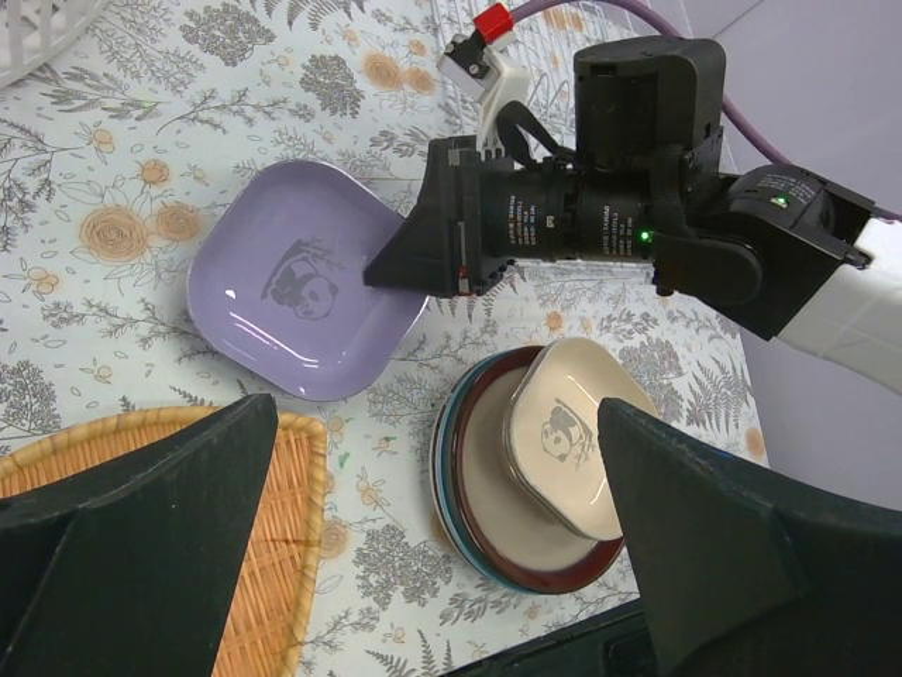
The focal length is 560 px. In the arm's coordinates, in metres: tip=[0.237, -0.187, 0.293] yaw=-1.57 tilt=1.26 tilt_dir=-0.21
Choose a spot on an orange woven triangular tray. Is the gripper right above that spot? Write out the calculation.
Orange woven triangular tray: at (274, 593)
Going straight down, the gripper lands at: (211, 476)
Offset right in the image ≈ 0.043 m
Offset up in the image ≈ -0.071 m
Image right, in the arm's axes = (cos(yaw), sin(yaw)) = (cos(-1.57), sin(-1.57)) = (0.001, -1.000)
Image up, in the arm's axes = (-sin(yaw), cos(yaw)) = (1.000, 0.001)
Move = offset right × image right + offset up × image up = 0.043 × (0.001, -1.000) + (-0.071) × (1.000, 0.001) = (-0.071, -0.043) m
Goal = tip + move = (0.237, -0.187) + (-0.071, -0.043) = (0.166, -0.230) m
Length of the move = √((-0.071)² + (-0.043)²) = 0.083 m
Lined up (within 0.02 m)? 0.083 ≥ 0.02, so no
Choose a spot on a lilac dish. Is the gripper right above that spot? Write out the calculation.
Lilac dish: at (279, 299)
Going straight down, the gripper lands at: (211, 476)
Offset right in the image ≈ 0.028 m
Offset up in the image ≈ 0.126 m
Image right, in the arm's axes = (cos(yaw), sin(yaw)) = (cos(-1.57), sin(-1.57)) = (0.001, -1.000)
Image up, in the arm's axes = (-sin(yaw), cos(yaw)) = (1.000, 0.001)
Move = offset right × image right + offset up × image up = 0.028 × (0.001, -1.000) + 0.126 × (1.000, 0.001) = (0.126, -0.028) m
Goal = tip + move = (0.237, -0.187) + (0.126, -0.028) = (0.363, -0.215) m
Length of the move = √(0.126² + (-0.028)²) = 0.129 m
Lined up (within 0.02 m)? 0.129 ≥ 0.02, so no
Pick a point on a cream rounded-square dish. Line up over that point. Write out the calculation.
Cream rounded-square dish: at (550, 426)
Going straight down, the gripper lands at: (211, 476)
Offset right in the image ≈ 0.256 m
Offset up in the image ≈ 0.051 m
Image right, in the arm's axes = (cos(yaw), sin(yaw)) = (cos(-1.57), sin(-1.57)) = (0.001, -1.000)
Image up, in the arm's axes = (-sin(yaw), cos(yaw)) = (1.000, 0.001)
Move = offset right × image right + offset up × image up = 0.256 × (0.001, -1.000) + 0.051 × (1.000, 0.001) = (0.051, -0.256) m
Goal = tip + move = (0.237, -0.187) + (0.051, -0.256) = (0.288, -0.443) m
Length of the move = √(0.051² + (-0.256)²) = 0.261 m
Lined up before the move (within 0.02 m)? 0.261 ≥ 0.02, so no
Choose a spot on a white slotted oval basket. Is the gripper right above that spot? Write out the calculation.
White slotted oval basket: at (42, 27)
Going straight down, the gripper lands at: (211, 476)
Offset right in the image ≈ -0.144 m
Offset up in the image ≈ 0.268 m
Image right, in the arm's axes = (cos(yaw), sin(yaw)) = (cos(-1.57), sin(-1.57)) = (0.001, -1.000)
Image up, in the arm's axes = (-sin(yaw), cos(yaw)) = (1.000, 0.001)
Move = offset right × image right + offset up × image up = -0.144 × (0.001, -1.000) + 0.268 × (1.000, 0.001) = (0.268, 0.144) m
Goal = tip + move = (0.237, -0.187) + (0.268, 0.144) = (0.505, -0.043) m
Length of the move = √(0.268² + 0.144²) = 0.304 m
Lined up (within 0.02 m)? 0.304 ≥ 0.02, so no
